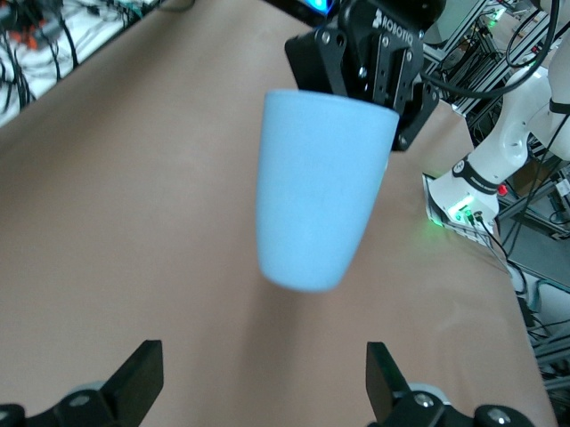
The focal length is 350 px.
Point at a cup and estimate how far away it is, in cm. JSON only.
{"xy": [325, 146], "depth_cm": 18.2}
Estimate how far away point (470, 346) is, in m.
0.73
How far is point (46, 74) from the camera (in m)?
0.71
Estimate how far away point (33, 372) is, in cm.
42.5
